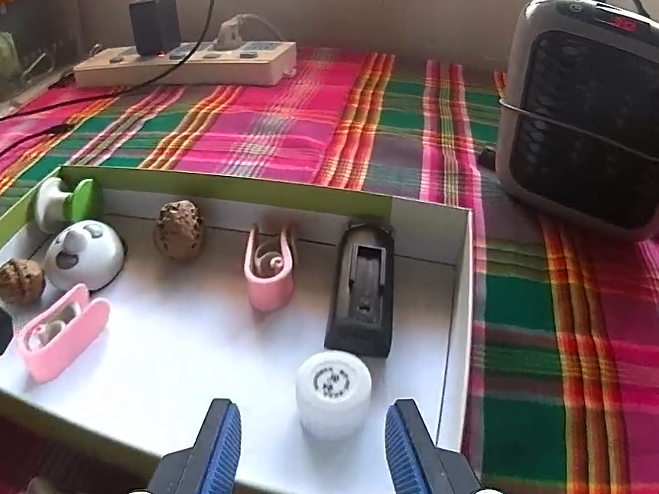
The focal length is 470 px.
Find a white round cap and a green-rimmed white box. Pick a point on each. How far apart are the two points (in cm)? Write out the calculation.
White round cap: at (335, 380), depth ≈ 16.3 cm
Green-rimmed white box: at (182, 342), depth ≈ 20.0 cm
Gap in the image plane ≈ 6.5 cm
Depth gap = 20.0 − 16.3 = 3.7 cm
Distance = √(gap in the image plane² + depth gap²) = √(6.5² + 3.7²) = 7.5 cm
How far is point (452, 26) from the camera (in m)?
0.463
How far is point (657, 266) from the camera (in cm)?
23.0
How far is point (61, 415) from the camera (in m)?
0.132
